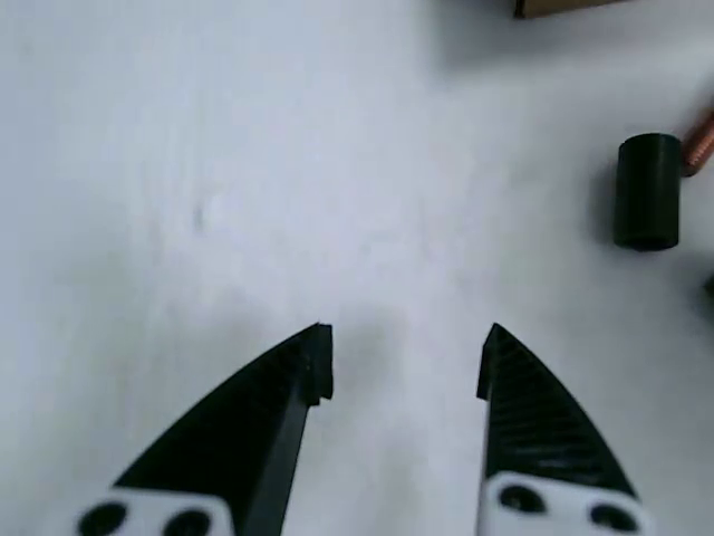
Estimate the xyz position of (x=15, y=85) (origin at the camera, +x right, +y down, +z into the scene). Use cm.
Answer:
(-16.4, -8.8, 24.1)

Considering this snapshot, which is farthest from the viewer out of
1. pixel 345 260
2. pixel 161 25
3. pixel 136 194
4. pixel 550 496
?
pixel 161 25

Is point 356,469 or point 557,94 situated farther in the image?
point 557,94

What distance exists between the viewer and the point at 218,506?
0.238ft

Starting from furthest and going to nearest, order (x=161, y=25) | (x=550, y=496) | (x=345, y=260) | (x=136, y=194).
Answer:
(x=161, y=25) → (x=136, y=194) → (x=345, y=260) → (x=550, y=496)

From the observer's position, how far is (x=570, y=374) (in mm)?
155

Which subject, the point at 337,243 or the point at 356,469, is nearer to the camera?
the point at 356,469

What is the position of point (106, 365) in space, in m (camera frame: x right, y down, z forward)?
(-0.091, 0.035, 0.183)

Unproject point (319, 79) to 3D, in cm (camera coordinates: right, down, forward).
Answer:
(-1.6, -7.8, 20.9)

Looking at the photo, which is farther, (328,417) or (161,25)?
(161,25)

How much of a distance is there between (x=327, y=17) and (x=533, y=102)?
97mm

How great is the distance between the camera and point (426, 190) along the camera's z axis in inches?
7.24

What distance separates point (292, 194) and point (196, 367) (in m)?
0.072

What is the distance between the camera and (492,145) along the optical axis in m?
0.185

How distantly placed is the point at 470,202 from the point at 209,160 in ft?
0.348

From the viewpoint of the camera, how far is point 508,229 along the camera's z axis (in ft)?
0.569

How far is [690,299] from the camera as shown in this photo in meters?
0.156

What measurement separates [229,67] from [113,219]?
0.082 meters

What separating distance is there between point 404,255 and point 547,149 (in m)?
0.064

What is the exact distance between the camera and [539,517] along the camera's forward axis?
7.2cm

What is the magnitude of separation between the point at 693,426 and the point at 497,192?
0.092 metres

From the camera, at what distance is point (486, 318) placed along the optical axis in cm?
16.5

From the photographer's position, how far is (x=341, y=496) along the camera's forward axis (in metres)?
0.155
